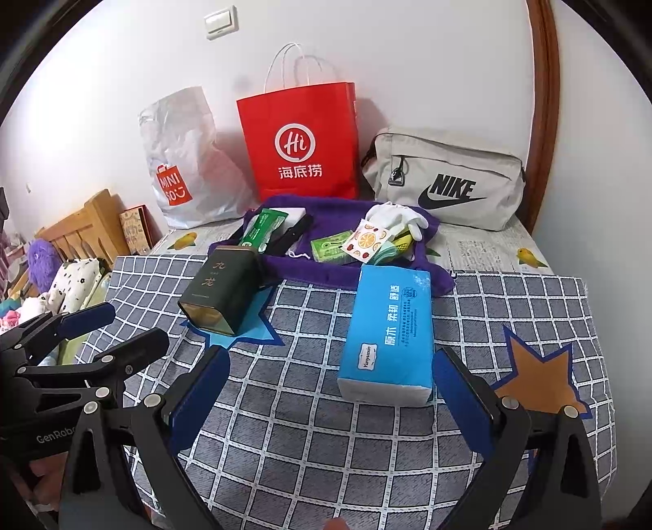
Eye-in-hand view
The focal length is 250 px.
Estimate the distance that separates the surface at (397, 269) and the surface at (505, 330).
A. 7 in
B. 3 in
A. 7 in
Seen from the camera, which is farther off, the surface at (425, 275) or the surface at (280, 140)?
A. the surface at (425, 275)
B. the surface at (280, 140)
B. the surface at (280, 140)
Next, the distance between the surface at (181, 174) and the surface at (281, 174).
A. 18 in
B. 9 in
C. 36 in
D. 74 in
B. 9 in
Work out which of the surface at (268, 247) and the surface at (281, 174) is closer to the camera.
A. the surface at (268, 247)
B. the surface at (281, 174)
A. the surface at (268, 247)
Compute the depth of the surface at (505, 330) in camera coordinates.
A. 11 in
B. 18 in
A. 11 in
